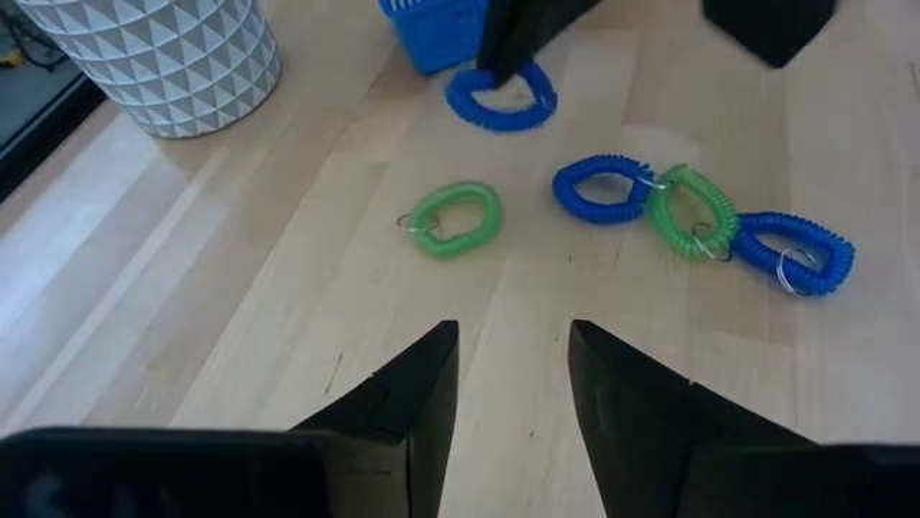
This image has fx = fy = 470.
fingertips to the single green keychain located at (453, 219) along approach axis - 0.17 metres
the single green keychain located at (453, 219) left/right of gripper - Left
